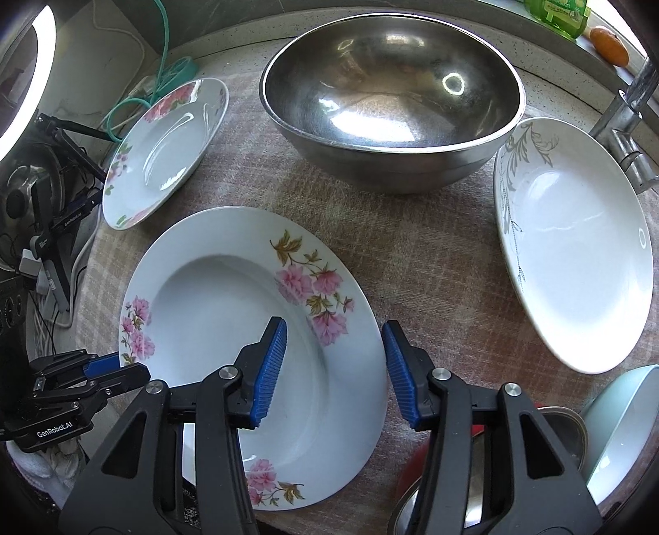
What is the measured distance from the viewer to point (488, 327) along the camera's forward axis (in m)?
0.12

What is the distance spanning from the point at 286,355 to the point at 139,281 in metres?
0.13

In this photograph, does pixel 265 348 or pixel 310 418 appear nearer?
pixel 265 348

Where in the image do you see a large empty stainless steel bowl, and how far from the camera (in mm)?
(391, 94), 136 mm

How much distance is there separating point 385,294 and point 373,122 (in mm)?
104

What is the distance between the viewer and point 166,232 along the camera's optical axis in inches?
6.10

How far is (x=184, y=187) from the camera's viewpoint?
0.20m

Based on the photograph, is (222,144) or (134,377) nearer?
(134,377)

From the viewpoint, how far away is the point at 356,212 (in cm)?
15.7

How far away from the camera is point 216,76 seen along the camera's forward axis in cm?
29.9

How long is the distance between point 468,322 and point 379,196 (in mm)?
96

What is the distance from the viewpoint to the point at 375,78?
0.14 meters

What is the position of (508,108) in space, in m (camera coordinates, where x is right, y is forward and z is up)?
(0.089, 0.086, 0.076)

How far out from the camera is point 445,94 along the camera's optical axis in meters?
0.12

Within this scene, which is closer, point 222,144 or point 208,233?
point 208,233

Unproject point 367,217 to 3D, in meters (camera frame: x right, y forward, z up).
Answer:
(0.023, 0.155, 0.027)

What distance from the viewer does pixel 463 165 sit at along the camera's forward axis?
3.66 inches

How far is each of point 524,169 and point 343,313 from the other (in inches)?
6.37
